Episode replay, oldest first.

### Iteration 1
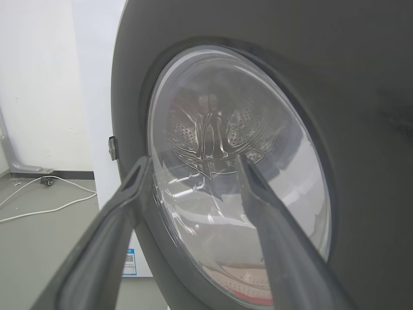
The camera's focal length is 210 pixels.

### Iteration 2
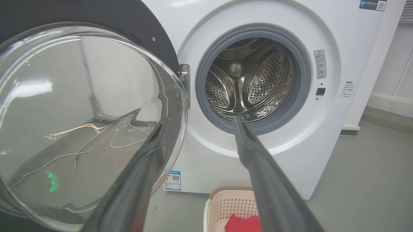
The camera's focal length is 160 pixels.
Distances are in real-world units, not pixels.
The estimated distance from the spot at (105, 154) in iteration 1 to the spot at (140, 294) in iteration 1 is 43 cm.
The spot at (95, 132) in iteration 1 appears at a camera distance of 43 cm.
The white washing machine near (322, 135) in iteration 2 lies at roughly 51 cm from the camera.
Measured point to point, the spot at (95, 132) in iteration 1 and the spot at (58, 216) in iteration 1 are 67 cm apart.
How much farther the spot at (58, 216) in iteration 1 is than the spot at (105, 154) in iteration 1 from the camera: 42 cm.
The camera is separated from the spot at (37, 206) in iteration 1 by 91 cm.
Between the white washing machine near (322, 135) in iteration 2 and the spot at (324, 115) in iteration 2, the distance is 7 cm.
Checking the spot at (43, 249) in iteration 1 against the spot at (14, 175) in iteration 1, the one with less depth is the spot at (43, 249) in iteration 1.
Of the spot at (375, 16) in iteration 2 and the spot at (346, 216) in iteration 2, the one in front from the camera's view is the spot at (375, 16) in iteration 2.
